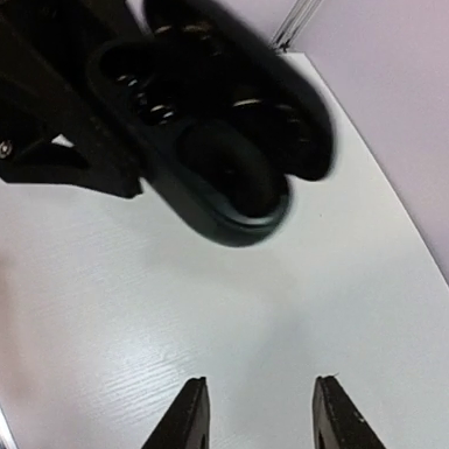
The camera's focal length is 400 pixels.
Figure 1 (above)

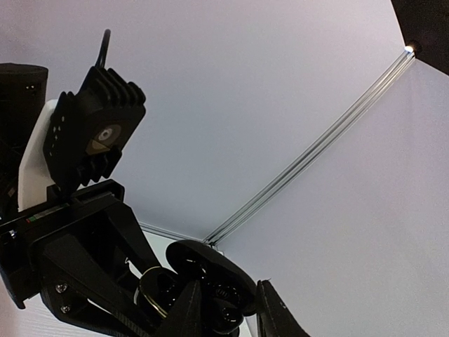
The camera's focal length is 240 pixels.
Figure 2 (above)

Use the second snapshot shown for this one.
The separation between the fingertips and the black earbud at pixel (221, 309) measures 0.01 m.
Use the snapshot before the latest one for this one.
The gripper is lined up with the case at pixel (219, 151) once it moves 0.01 m left and 0.06 m up.
